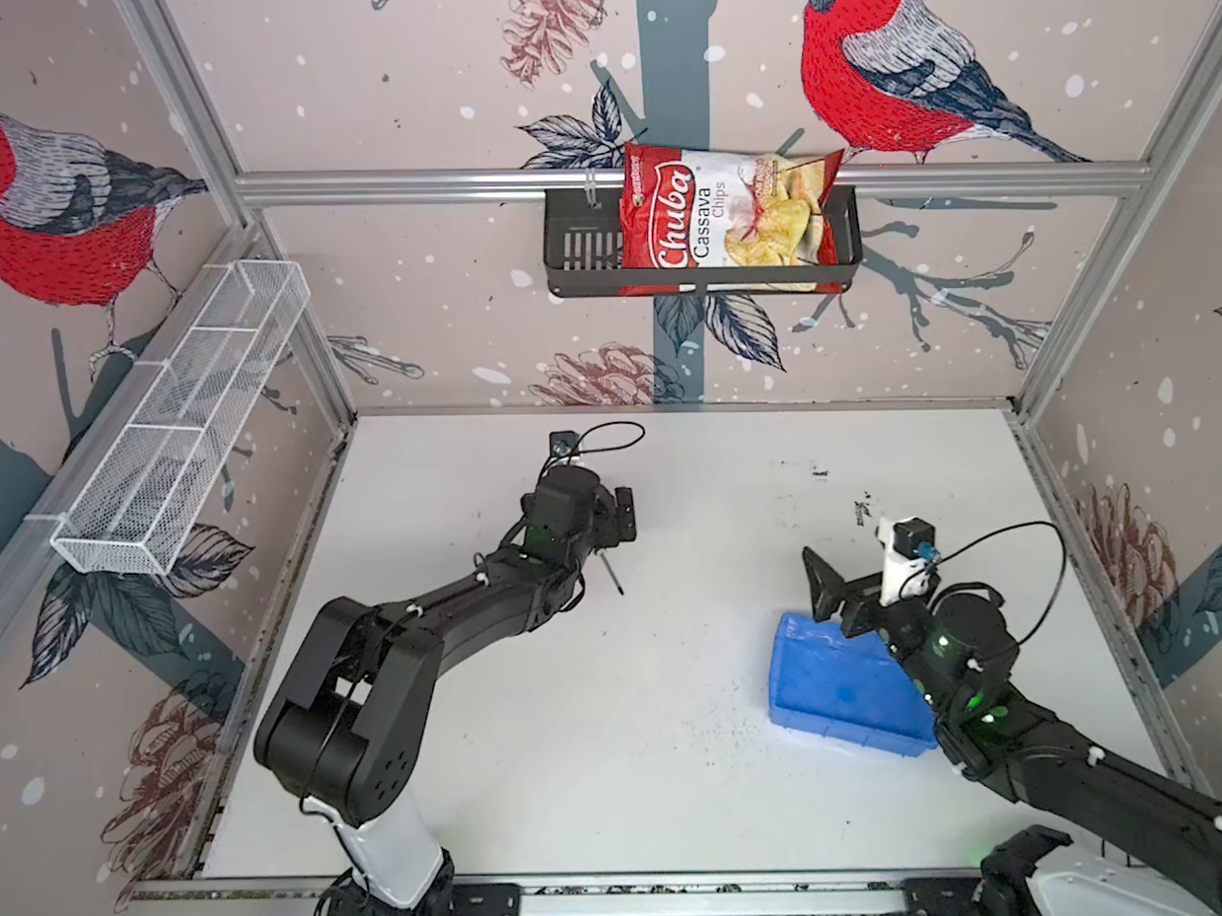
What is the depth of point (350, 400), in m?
1.253
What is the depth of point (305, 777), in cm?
47.2
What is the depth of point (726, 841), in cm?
81.4
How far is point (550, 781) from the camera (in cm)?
84.9
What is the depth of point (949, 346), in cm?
120.0
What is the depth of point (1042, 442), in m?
1.244
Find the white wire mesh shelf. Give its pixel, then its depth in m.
(132, 511), 0.709 m
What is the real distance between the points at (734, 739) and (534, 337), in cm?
69.0
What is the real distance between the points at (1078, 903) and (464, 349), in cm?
105.1
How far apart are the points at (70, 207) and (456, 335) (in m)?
0.522
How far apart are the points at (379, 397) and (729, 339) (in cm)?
61.4
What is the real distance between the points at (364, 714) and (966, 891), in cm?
65.9
